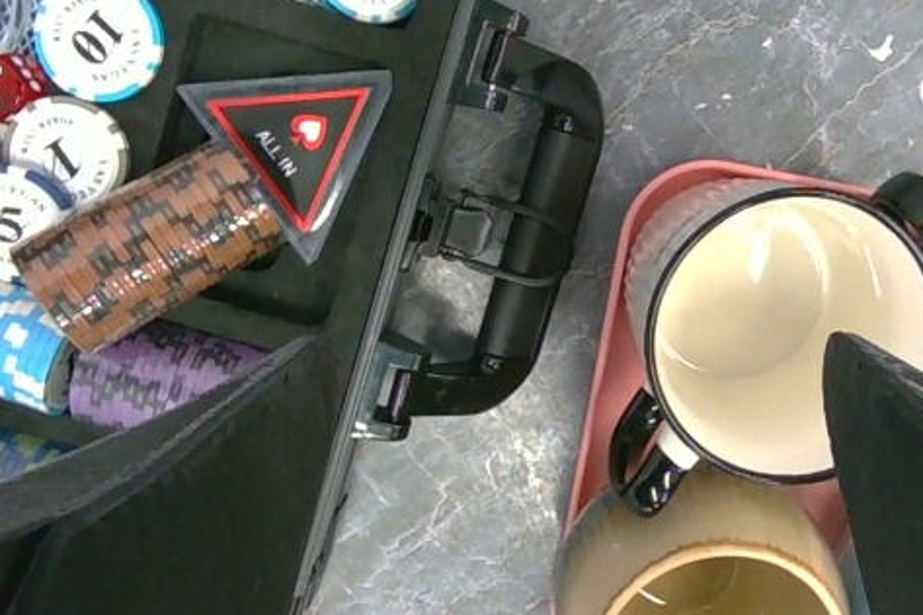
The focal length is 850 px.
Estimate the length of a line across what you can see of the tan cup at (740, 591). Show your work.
Actual size: about 9.6 cm
Edge pixels: (555, 591), (843, 591)
Apparent size = 843 - 555 = 288 px
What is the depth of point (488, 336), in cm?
31.9
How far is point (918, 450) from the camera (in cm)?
10.7
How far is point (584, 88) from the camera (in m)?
0.31
